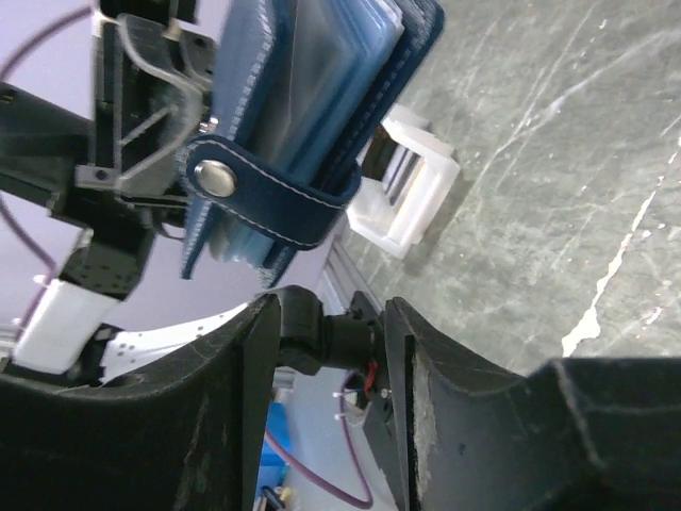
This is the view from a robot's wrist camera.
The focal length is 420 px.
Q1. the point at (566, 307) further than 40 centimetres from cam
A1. no

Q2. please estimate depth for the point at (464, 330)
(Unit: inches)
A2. 14.6 inches

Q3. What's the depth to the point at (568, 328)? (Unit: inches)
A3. 10.7 inches

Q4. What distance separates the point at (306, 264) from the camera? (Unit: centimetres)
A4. 79.7 centimetres

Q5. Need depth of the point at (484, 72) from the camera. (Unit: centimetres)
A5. 43.6 centimetres

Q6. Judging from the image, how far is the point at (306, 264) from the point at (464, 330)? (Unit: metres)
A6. 0.465 metres

